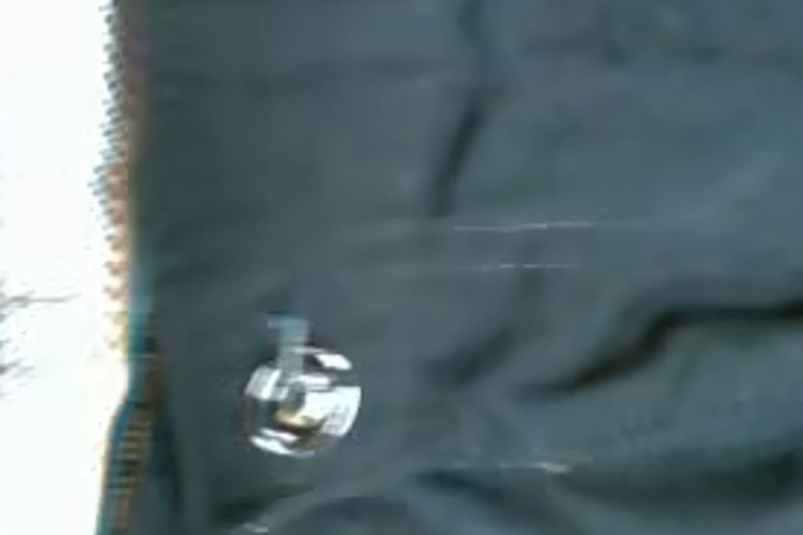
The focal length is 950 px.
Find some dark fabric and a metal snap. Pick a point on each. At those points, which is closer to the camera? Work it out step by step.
Dark fabric: at (734, 187), depth ≈ 17.7 cm
Metal snap: at (301, 402), depth ≈ 15.2 cm
Comparison: 15.2 < 17.7
Closer to the camera: metal snap
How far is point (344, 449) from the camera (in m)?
0.16
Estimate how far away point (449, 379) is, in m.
0.16
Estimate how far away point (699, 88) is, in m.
0.17
